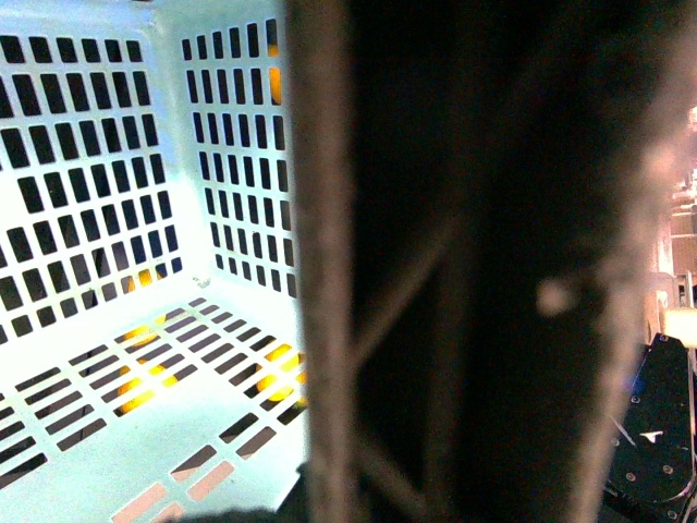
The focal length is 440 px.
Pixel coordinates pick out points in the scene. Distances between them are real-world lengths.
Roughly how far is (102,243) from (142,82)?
0.359 feet

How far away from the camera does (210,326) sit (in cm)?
30.8

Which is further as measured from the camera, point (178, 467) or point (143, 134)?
point (143, 134)

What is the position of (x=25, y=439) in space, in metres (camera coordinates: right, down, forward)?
(-0.177, 0.094, 0.236)

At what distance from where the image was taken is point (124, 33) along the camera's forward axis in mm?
266

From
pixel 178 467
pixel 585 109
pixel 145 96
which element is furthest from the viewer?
pixel 145 96

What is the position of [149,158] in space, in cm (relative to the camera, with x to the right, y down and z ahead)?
(-13.7, -7.6, 30.0)

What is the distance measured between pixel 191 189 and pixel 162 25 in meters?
0.106

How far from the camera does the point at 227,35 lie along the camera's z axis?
254 mm

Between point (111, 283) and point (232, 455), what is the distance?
15.7 cm

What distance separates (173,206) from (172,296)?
2.76 inches

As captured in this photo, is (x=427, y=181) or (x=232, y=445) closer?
(x=427, y=181)

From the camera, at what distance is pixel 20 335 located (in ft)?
0.878

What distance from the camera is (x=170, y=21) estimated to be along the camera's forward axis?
266mm

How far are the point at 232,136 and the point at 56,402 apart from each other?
0.193 metres

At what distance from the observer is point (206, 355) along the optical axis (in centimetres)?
28.4

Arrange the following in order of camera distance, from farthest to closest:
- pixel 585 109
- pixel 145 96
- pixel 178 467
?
pixel 145 96
pixel 178 467
pixel 585 109

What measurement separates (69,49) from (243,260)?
0.540 feet

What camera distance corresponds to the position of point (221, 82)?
0.269 m

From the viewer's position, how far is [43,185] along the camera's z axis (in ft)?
0.832

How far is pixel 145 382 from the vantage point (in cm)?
26.6

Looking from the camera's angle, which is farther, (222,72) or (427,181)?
(222,72)

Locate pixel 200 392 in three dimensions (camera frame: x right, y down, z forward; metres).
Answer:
(-0.089, 0.075, 0.261)
